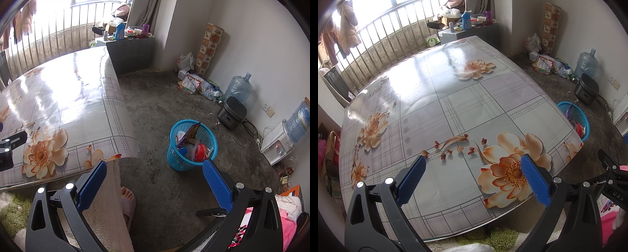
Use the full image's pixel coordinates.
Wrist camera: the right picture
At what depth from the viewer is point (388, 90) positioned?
0.985ft

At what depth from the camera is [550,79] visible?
0.955 metres

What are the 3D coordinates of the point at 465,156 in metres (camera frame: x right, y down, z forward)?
(-0.012, 0.049, 0.172)

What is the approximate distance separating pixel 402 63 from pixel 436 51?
15.9 cm

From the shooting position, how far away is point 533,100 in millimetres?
218

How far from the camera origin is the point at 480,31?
0.892m

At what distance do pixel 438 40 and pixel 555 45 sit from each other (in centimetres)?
193.5

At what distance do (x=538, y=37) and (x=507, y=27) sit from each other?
0.424 m

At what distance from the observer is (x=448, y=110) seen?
22.4 cm

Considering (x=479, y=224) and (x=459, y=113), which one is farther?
(x=459, y=113)

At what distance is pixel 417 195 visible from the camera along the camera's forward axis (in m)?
0.141

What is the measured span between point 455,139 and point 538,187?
144 mm

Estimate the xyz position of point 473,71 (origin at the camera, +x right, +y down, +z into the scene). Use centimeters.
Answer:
(-0.3, -13.3, 28.7)

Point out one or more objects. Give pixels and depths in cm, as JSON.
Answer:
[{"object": "floral-cloth table", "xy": [454, 108], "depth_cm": 22.5}]

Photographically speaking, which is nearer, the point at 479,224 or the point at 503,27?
the point at 479,224

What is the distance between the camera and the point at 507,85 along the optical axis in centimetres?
24.7

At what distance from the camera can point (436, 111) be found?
226 mm

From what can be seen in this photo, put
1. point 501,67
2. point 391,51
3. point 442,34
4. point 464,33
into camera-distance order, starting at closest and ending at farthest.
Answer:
point 501,67 < point 464,33 < point 442,34 < point 391,51
